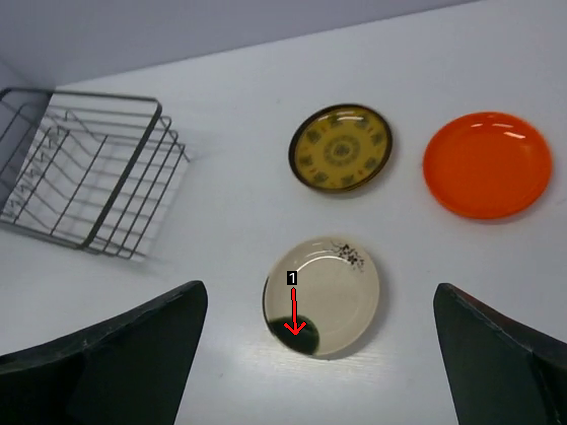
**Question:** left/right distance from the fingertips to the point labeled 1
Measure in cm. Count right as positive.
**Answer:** -4.3

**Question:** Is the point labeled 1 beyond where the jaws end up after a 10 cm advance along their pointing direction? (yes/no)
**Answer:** Yes.

